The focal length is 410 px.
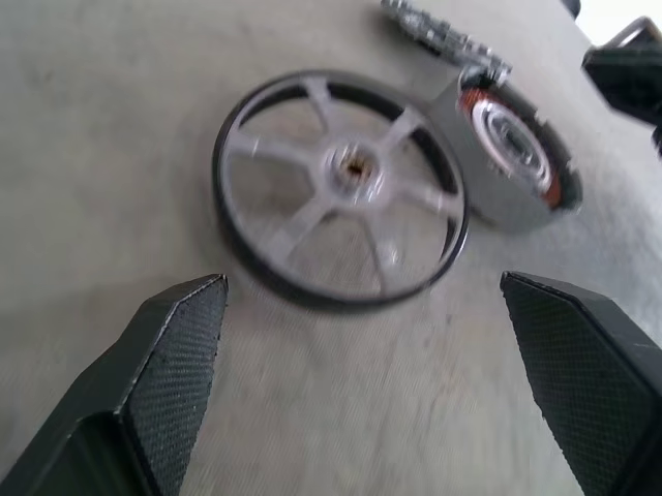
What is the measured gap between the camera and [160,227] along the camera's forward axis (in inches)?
4.53

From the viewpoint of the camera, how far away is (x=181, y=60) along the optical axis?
5.90 inches

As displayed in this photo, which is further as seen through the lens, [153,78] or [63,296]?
[153,78]

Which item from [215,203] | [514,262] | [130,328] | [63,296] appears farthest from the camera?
[514,262]

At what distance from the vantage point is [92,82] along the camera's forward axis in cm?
12.7

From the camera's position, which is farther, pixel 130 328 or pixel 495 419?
pixel 495 419

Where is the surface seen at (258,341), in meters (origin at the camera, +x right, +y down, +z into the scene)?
(-0.021, 0.025, 0.114)

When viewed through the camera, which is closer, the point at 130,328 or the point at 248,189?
the point at 130,328

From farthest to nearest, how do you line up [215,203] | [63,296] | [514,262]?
[514,262], [215,203], [63,296]

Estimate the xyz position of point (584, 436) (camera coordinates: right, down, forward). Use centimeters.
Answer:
(4.4, 3.2, 7.0)

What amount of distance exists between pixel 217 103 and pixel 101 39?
0.042 m

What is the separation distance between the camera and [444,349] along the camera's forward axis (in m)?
0.150

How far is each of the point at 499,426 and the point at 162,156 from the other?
148 millimetres

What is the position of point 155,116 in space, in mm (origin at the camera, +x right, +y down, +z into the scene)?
(-57, -44, 132)

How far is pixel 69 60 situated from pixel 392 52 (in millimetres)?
176

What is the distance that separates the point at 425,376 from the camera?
13.9 cm

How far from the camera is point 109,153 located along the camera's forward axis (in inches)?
4.65

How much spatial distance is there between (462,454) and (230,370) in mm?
82

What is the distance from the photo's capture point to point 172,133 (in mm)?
132

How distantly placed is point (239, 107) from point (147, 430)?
107 millimetres

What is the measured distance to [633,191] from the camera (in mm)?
360

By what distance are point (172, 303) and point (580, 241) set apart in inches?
10.21

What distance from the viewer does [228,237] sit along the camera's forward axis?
0.400 ft
